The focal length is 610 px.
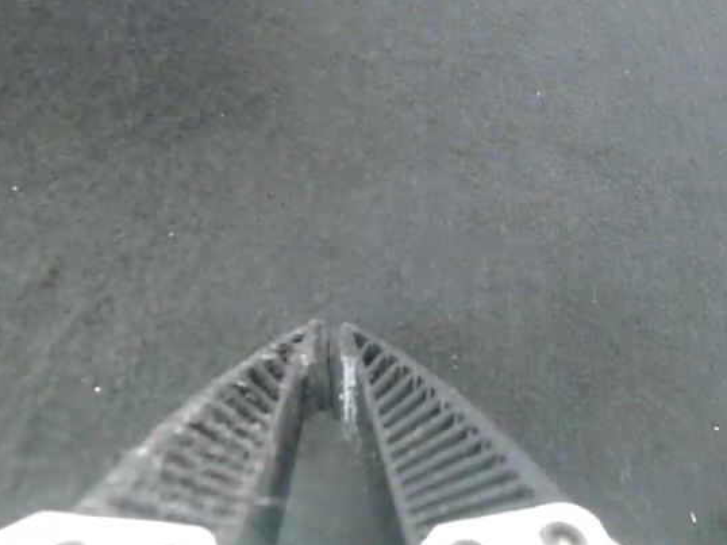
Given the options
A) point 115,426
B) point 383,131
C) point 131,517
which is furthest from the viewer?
point 383,131

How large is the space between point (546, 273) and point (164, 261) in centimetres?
11.9

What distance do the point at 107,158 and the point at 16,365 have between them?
6.1cm

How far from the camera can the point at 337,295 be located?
181 mm

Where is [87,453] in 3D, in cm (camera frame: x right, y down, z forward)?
(-6.7, 4.4, 15.2)

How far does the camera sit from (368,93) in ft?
0.69

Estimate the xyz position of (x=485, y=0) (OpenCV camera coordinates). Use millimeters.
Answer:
(48, -107, 238)

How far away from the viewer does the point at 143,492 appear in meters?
0.09

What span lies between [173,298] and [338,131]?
0.08 m

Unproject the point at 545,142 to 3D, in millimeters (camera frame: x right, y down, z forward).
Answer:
(66, -47, 220)

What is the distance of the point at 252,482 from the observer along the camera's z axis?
0.09m

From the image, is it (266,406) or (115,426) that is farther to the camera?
(115,426)

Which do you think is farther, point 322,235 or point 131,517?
point 322,235

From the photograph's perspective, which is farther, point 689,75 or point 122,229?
point 689,75

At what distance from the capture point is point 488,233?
0.20 m

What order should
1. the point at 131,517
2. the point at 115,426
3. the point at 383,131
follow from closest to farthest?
the point at 131,517, the point at 115,426, the point at 383,131

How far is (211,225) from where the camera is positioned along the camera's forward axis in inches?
7.04

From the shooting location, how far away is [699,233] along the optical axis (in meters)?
0.22

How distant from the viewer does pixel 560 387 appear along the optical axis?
7.39 inches

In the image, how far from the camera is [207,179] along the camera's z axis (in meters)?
0.18

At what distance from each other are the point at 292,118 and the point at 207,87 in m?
0.03

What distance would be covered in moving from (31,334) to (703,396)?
0.20 meters

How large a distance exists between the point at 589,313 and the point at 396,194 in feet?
0.24
